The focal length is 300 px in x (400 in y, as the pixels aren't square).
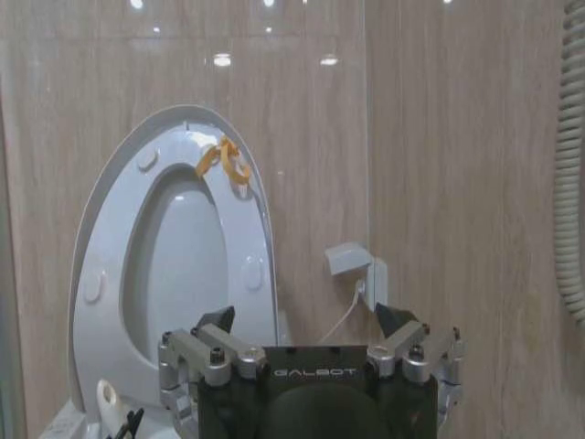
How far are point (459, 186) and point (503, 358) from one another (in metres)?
0.198

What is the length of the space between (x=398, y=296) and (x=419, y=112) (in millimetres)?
325

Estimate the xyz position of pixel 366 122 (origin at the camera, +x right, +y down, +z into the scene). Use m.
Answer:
(0.222, -0.233, 0.917)

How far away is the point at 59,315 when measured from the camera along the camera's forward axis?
87.9 cm

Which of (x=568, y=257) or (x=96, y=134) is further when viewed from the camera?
(x=96, y=134)

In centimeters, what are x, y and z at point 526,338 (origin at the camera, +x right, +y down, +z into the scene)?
(27.6, 10.4, 34.7)

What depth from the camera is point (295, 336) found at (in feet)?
3.046

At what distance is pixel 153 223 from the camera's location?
61.2cm

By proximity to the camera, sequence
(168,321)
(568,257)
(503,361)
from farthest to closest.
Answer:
(168,321) > (503,361) > (568,257)

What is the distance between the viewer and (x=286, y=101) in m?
0.896

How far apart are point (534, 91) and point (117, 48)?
96.1 cm

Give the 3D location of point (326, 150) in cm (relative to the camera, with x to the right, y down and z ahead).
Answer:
(10.0, -16.7, 91.8)

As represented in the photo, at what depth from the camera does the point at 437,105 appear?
526mm

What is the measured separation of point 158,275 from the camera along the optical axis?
0.616m

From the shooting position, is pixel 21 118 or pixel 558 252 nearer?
pixel 558 252

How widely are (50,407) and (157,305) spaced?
0.585 metres

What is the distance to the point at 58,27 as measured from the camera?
825mm

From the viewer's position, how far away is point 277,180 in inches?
36.05

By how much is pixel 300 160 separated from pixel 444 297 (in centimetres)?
52.7

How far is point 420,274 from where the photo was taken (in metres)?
0.603

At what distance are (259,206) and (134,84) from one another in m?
0.551

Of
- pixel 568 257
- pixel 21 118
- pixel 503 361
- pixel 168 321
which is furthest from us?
pixel 21 118

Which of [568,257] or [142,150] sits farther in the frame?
[142,150]
